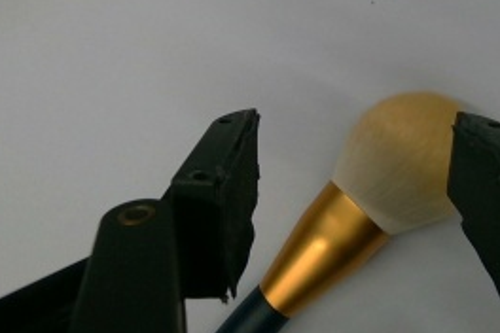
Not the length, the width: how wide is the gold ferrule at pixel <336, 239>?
0.023 metres
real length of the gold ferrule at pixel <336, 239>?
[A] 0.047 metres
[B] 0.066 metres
A
